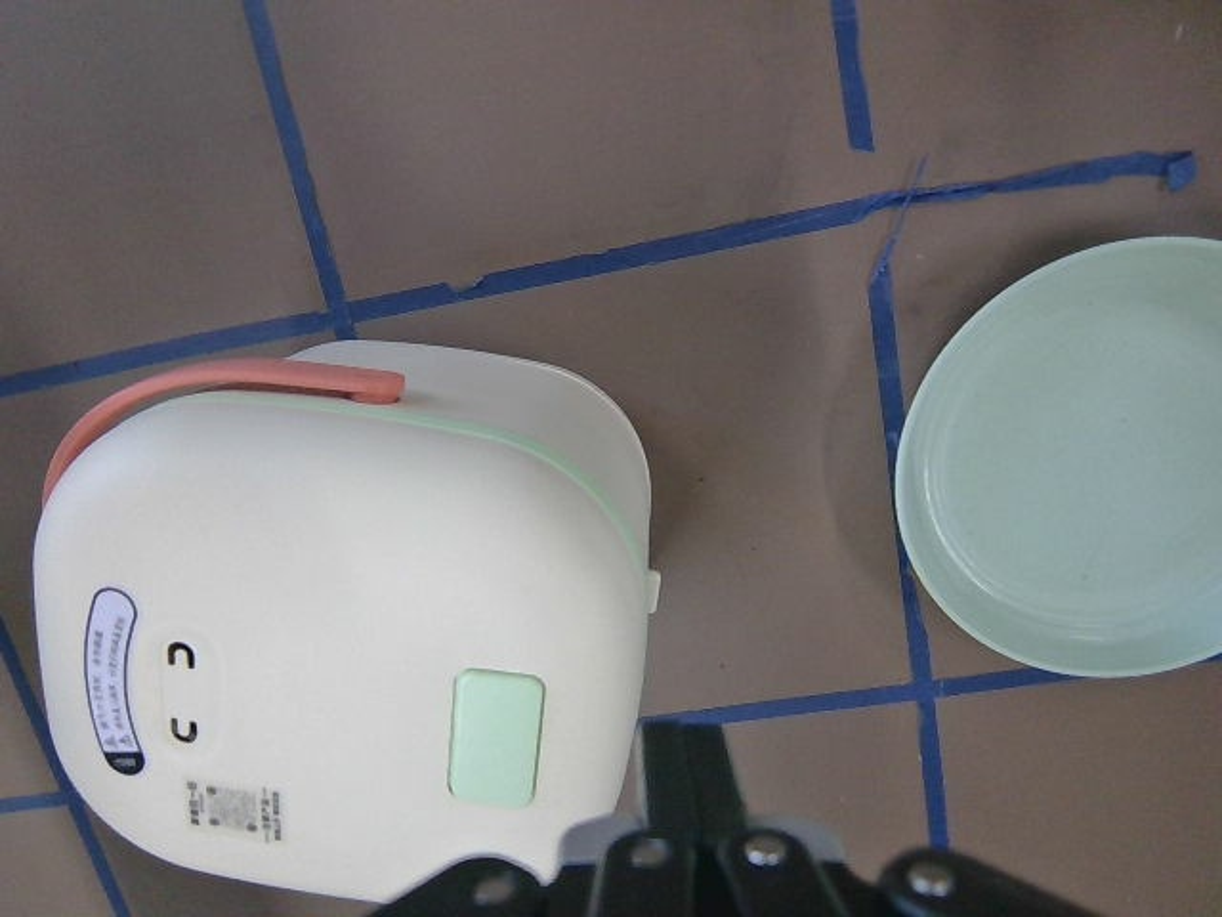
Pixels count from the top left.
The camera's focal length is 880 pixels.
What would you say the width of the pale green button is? 2.6 centimetres.
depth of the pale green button 25.5 centimetres.
